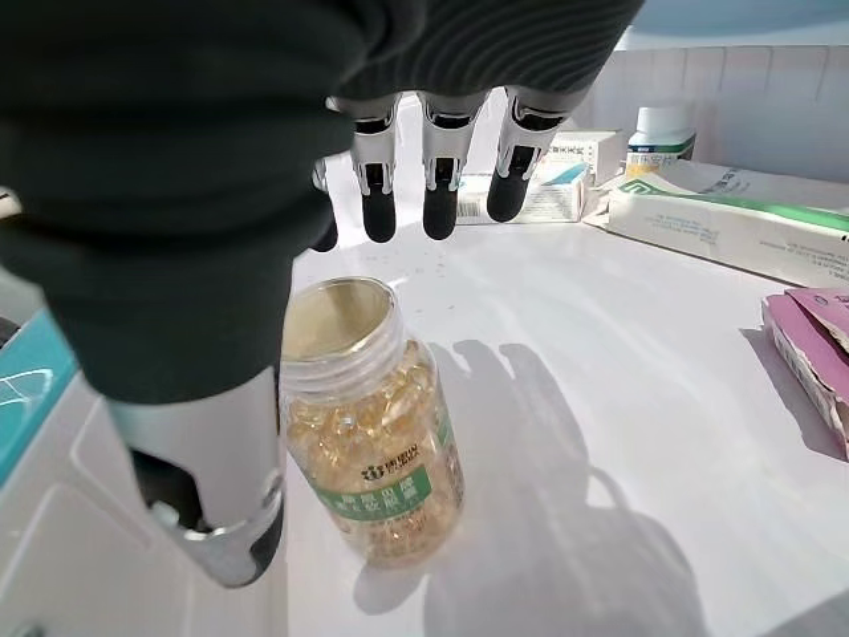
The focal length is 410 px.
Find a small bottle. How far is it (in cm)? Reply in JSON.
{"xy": [364, 412], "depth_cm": 11.7}
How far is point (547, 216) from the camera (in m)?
0.35
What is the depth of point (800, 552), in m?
0.13
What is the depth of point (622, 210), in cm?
29.7
